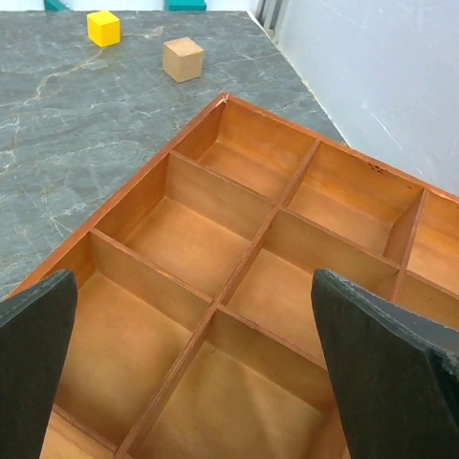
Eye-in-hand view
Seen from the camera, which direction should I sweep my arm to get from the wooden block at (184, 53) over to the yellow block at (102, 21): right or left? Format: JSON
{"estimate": "left"}

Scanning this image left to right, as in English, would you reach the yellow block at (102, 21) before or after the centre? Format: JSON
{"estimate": "before"}

